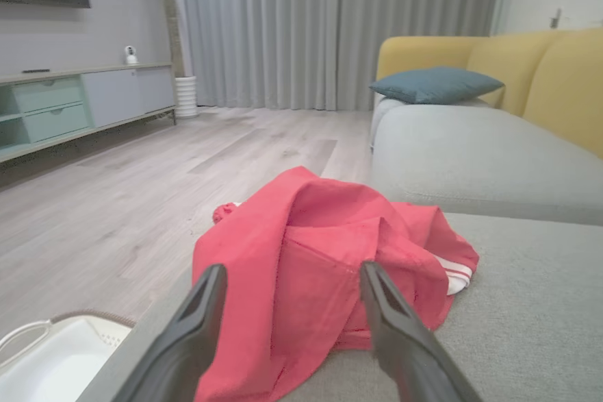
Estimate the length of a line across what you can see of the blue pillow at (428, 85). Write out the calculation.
True size ≈ 64.4 cm
Endpoints: (370, 85), (502, 85)
Size in pixels = 502 - 370 = 132 px
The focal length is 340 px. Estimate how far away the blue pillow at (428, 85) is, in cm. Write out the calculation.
Distance = focal length × true size / size in pixels = 340 × 64.4 / 132 = 165.9 cm
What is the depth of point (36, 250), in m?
1.14
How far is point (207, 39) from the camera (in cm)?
361.1
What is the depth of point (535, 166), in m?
0.69
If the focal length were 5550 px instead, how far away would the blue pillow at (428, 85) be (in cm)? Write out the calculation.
Distance = focal length × true size / size in pixels = 5550 × 64.4 / 132 = 2707.7 cm
